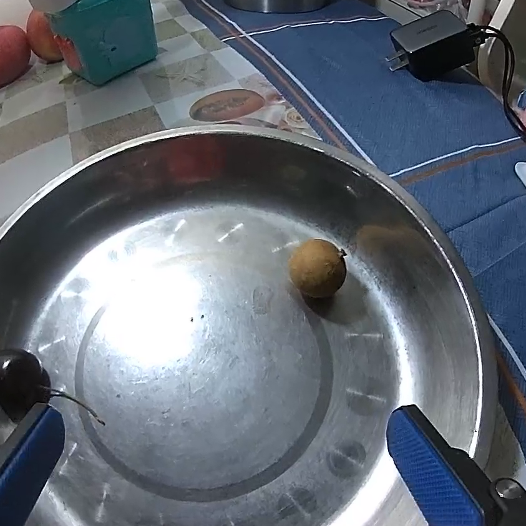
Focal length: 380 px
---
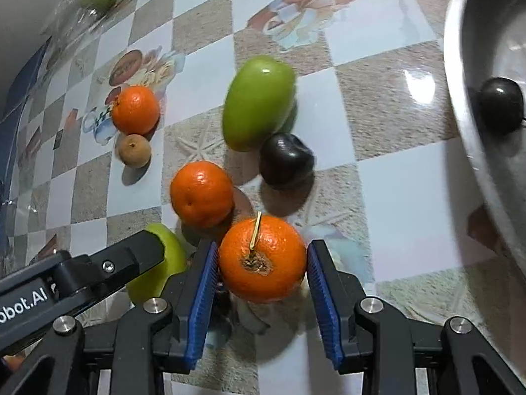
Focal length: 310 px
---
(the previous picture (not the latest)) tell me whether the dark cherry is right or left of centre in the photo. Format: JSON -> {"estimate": "left"}
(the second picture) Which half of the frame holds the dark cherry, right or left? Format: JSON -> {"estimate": "right"}
